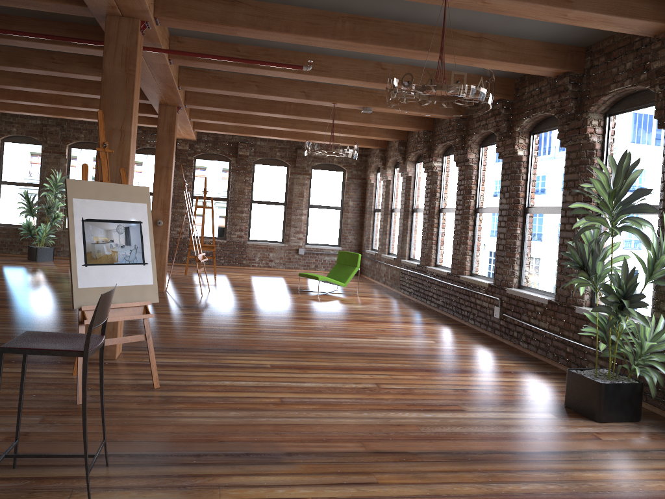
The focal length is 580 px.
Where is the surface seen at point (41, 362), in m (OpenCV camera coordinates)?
(-2.49, 1.20, 4.93)

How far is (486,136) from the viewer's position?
28.3 ft

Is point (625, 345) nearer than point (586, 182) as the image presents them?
Yes

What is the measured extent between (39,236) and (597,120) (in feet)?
39.8

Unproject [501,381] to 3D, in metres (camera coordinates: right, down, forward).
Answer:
(1.59, 1.49, 5.42)

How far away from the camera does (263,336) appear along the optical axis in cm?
662

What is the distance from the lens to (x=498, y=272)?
25.0ft

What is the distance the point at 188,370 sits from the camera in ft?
16.5

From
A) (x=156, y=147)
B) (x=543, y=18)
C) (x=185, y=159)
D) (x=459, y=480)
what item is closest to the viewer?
(x=459, y=480)

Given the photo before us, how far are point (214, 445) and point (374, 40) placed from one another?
155 inches

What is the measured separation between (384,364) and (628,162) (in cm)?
289

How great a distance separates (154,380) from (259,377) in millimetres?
909

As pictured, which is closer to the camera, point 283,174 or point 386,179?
point 386,179

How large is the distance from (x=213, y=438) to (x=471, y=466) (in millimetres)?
1575

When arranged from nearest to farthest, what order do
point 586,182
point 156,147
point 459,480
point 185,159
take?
point 459,480
point 586,182
point 156,147
point 185,159

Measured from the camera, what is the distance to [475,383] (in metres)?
5.27

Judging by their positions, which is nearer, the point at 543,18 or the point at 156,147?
the point at 543,18

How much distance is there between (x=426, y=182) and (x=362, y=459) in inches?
302

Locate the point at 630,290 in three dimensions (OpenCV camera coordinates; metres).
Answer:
(2.22, 0.51, 4.30)

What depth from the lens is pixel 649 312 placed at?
517 centimetres

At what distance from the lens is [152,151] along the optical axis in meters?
14.2

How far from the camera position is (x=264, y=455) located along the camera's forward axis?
11.0 ft

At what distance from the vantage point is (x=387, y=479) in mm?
3173
